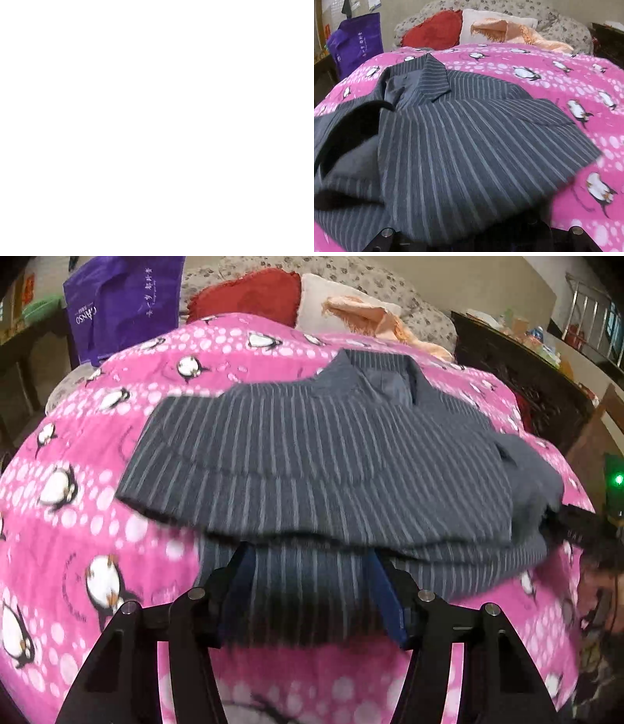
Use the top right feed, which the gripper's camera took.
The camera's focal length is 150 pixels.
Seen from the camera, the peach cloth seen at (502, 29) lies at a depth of 58 cm.
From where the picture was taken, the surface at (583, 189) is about 13 cm away.
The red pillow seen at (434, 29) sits 76 cm from the camera.
